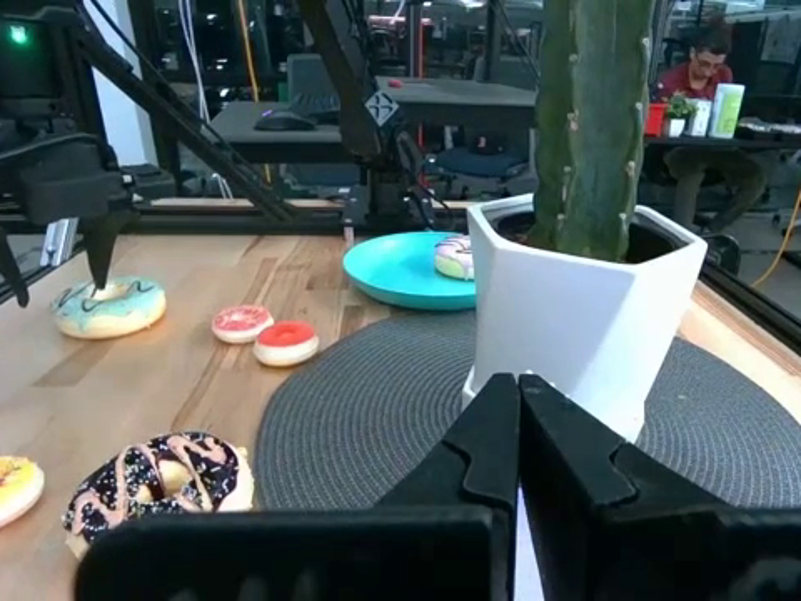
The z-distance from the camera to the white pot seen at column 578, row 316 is 12 in.
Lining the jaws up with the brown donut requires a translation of 6 in to the left and 5 in down.
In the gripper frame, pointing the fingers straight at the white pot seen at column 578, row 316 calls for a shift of 2 in to the right and 2 in down.
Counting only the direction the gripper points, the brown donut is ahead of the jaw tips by 5 in.
